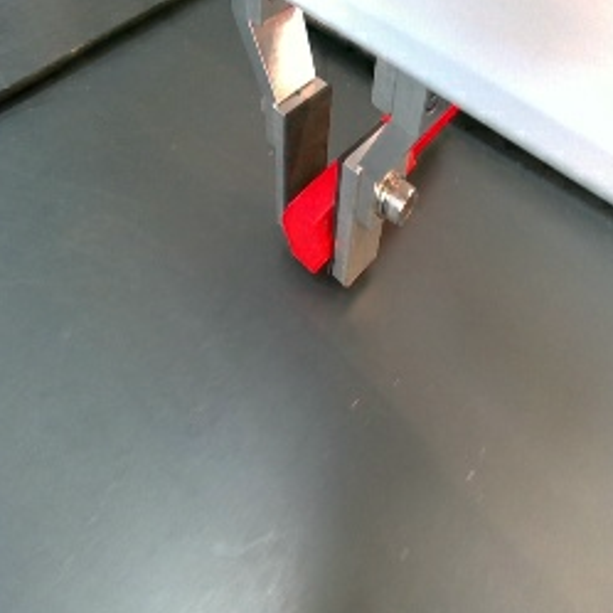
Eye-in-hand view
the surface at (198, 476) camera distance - 12 cm
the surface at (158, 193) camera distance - 17 cm
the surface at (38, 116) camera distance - 20 cm
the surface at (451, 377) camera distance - 13 cm
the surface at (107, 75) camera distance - 22 cm
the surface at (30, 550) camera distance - 11 cm
